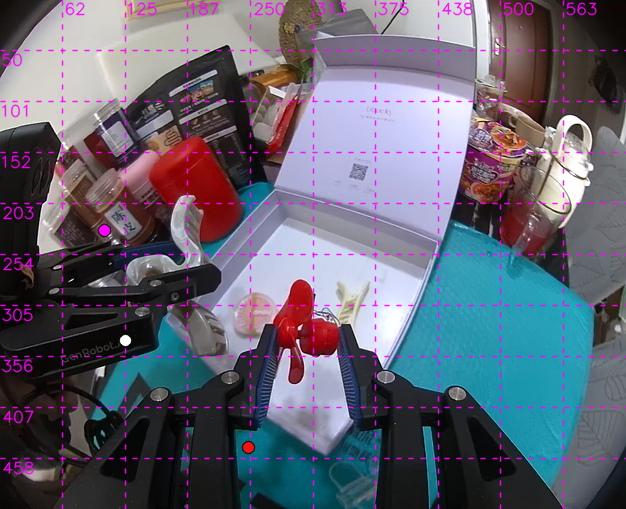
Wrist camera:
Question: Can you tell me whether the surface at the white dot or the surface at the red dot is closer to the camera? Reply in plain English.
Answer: Should be the surface at the white dot.

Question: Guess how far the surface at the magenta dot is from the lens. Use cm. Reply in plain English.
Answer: The depth is 28.1 cm.

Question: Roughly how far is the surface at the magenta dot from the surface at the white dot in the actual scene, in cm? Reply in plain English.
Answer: About 33.6 cm.

